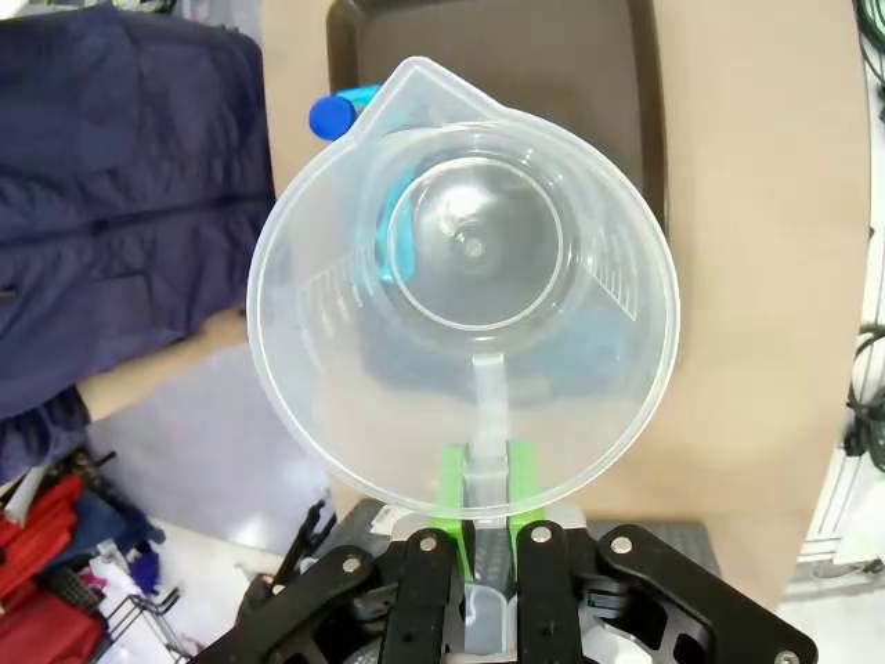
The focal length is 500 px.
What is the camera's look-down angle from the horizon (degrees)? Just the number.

66

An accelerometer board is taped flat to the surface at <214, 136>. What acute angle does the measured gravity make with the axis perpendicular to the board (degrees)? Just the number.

76

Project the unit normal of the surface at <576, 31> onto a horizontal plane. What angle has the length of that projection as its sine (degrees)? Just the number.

1

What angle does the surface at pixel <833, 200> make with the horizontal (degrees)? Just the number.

0

